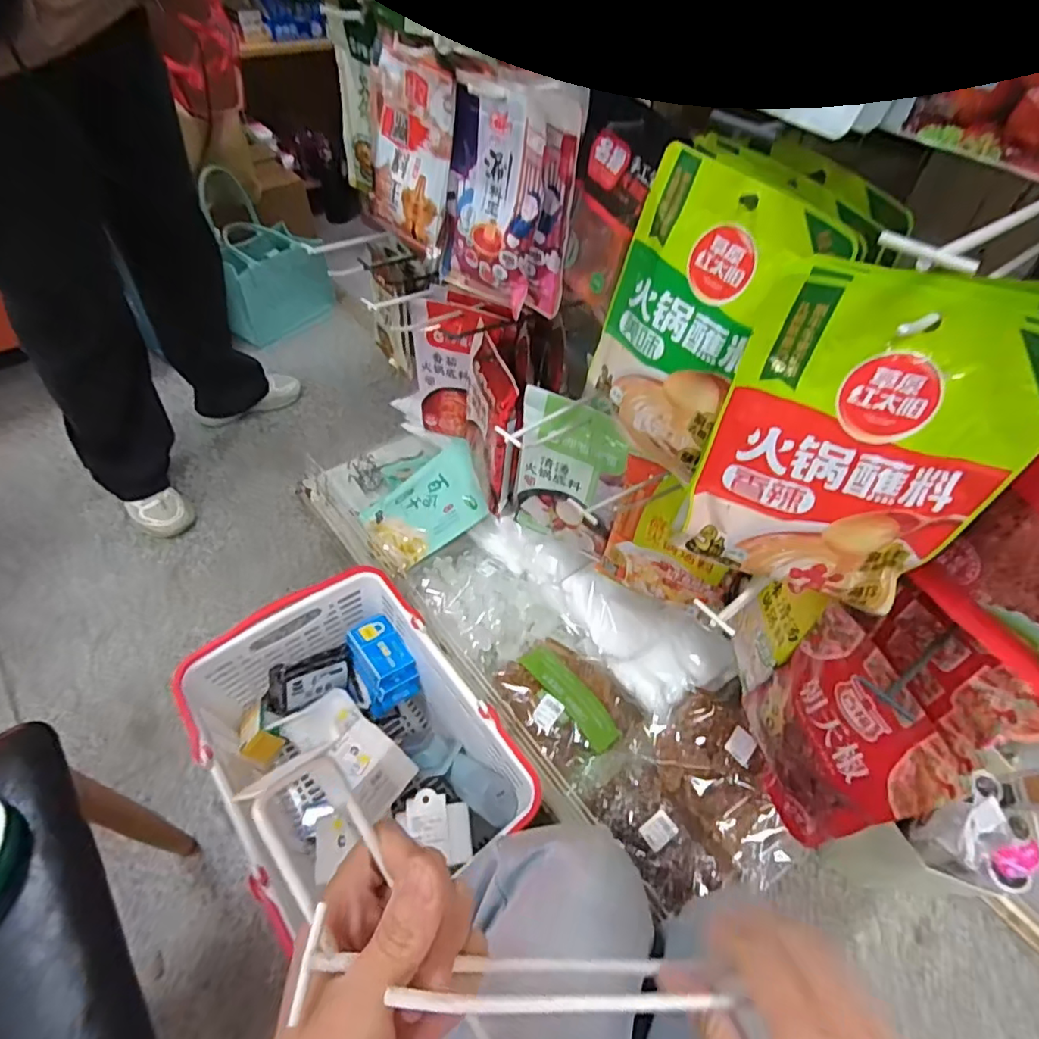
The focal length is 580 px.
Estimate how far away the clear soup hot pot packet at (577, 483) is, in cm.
71.6
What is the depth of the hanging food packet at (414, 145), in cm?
54.2
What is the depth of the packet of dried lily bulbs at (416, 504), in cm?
93.8
